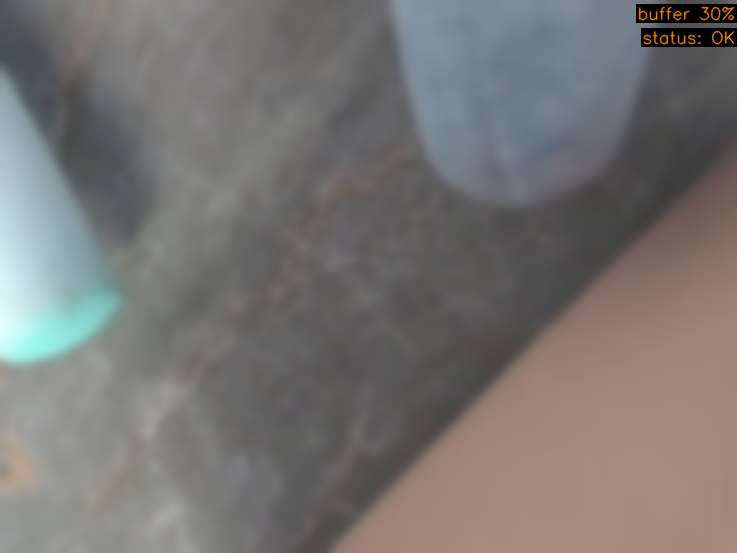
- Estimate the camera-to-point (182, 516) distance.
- approximately 172 millimetres
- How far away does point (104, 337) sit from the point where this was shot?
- approximately 165 millimetres
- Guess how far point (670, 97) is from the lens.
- approximately 112 millimetres
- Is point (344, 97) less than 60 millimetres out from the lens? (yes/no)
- no
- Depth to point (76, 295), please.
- approximately 127 millimetres
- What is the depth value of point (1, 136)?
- approximately 129 millimetres
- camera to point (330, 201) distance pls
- approximately 135 millimetres
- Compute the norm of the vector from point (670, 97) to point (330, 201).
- approximately 57 millimetres
